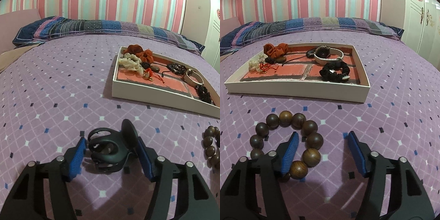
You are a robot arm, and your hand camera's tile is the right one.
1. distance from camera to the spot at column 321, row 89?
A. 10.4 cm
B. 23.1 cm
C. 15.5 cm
C. 15.5 cm
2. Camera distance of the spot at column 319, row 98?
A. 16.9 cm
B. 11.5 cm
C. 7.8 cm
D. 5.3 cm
A. 16.9 cm
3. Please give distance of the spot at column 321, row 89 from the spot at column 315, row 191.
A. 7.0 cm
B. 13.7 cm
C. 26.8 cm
B. 13.7 cm
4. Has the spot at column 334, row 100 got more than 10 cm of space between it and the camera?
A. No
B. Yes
B. Yes
